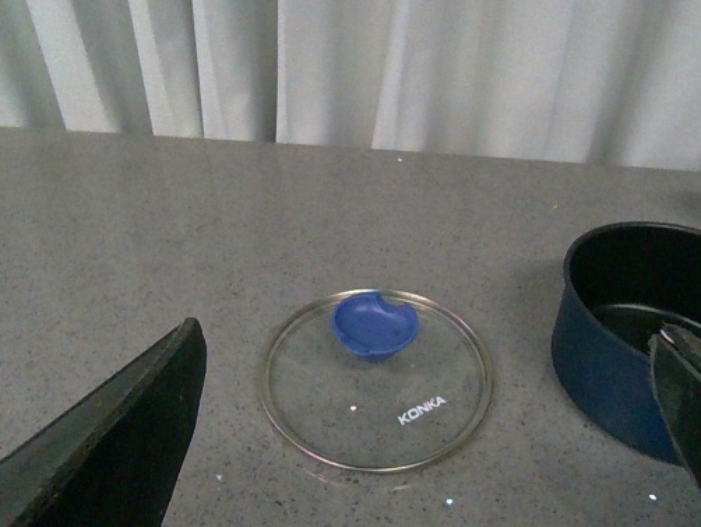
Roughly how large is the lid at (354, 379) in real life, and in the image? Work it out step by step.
True span ≈ 16.5 cm
Endpoints: (263, 376), (492, 386)
Apparent span = √((492 − 263)² + (386 − 376)²) = 229 px
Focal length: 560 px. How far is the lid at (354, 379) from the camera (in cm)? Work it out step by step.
Depth = focal length × true span ÷ apparent span = 560 × 16.5 ÷ 229 = 40.3 cm
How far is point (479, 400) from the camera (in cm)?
39.0
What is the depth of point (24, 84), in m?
0.765
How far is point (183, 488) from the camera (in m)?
0.328
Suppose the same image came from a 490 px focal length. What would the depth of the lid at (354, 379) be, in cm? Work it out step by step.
Depth = focal length × true span ÷ apparent span = 490 × 16.5 ÷ 229 = 35.3 cm
